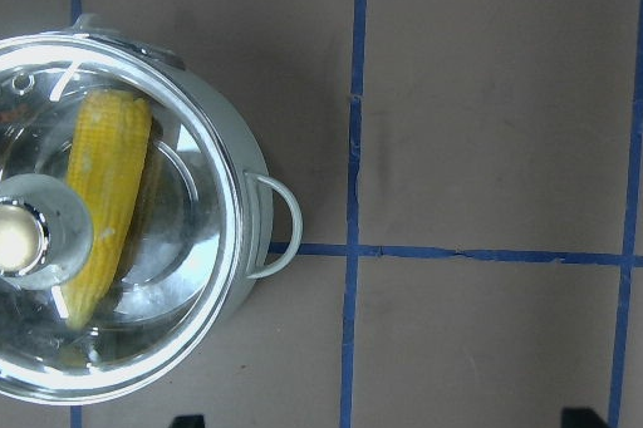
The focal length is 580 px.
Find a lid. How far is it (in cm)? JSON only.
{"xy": [87, 216], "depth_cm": 35.2}
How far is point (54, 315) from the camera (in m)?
0.424
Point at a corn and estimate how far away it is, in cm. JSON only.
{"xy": [112, 131], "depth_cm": 41.0}
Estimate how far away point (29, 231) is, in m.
0.316
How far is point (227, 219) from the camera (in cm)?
38.0
